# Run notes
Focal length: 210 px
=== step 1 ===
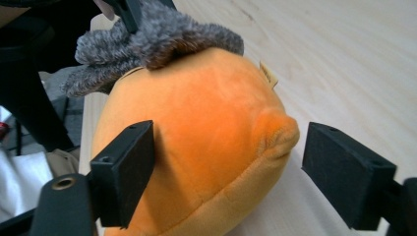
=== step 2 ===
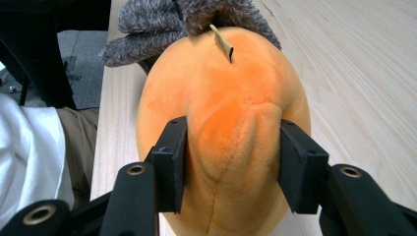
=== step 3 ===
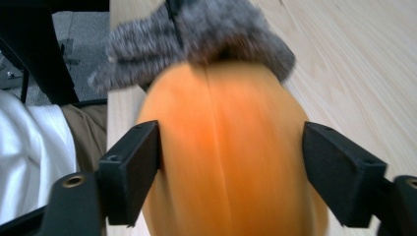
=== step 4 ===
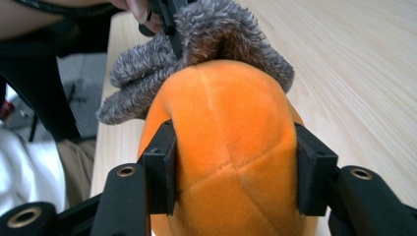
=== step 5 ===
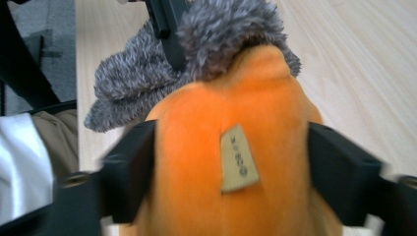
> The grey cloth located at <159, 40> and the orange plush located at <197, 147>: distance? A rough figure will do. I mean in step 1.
71 mm
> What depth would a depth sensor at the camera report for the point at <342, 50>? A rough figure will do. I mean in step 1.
260 mm
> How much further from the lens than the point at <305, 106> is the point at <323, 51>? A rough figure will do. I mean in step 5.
146 mm
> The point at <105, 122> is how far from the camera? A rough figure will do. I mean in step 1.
113 mm
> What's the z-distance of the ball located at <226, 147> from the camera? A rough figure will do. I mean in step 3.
83 mm
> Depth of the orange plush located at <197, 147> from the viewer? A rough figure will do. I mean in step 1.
109 mm
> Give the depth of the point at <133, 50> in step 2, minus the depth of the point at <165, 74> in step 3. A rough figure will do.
49 mm
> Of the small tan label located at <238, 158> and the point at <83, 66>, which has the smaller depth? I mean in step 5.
the small tan label located at <238, 158>
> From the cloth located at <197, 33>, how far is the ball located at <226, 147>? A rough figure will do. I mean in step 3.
50 mm
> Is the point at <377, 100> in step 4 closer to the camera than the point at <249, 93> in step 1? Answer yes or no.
no
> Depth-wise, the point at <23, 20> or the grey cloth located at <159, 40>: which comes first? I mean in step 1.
the grey cloth located at <159, 40>
